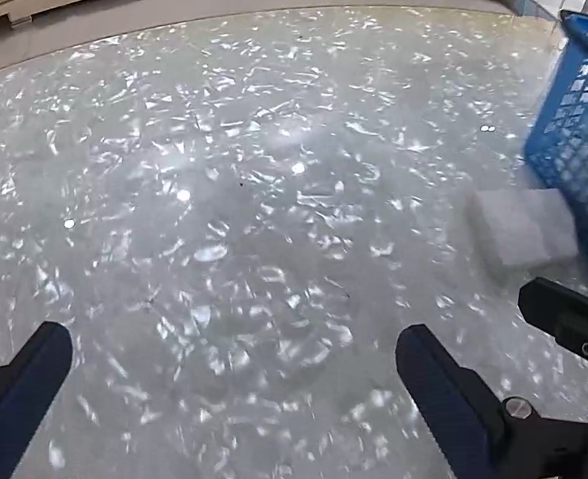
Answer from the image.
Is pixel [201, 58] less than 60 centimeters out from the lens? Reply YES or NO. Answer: YES
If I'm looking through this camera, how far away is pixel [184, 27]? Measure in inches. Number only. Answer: 12.9
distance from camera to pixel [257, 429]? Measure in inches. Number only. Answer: 6.6
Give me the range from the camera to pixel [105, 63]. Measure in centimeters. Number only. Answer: 29.0
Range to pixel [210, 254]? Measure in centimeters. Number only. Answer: 21.1
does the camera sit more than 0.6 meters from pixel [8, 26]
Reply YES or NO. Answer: YES
